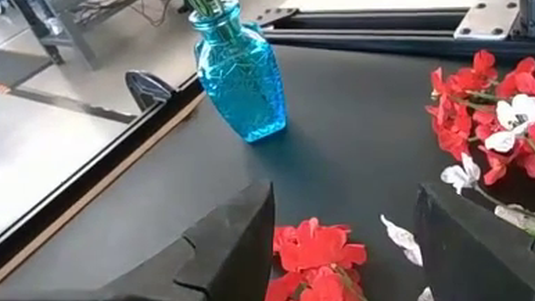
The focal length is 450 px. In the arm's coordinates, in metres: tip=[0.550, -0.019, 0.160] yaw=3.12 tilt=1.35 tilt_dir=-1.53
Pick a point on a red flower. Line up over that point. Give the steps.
Red flower: at (318, 283)
Going straight down, the gripper lands: below the image
Offset right in the image ≈ -0.039 m
Offset up in the image ≈ 0.069 m
Image right, in the arm's axes = (cos(yaw), sin(yaw)) = (cos(3.12), sin(3.12)) = (-1.000, 0.022)
Image up, in the arm's axes = (-sin(yaw), cos(yaw)) = (-0.022, -1.000)
Move = offset right * image right + offset up * image up = -0.039 * (-1.000, 0.022) + 0.069 * (-0.022, -1.000) = (0.037, -0.070) m
New position = tip + move = (0.550, -0.019) + (0.037, -0.070) = (0.587, -0.089) m
Distance to move = sqrt(0.037^2 + (-0.070)^2) = 0.079 m
Already lined up (within 0.02 m)? 0.079 >= 0.02, so no
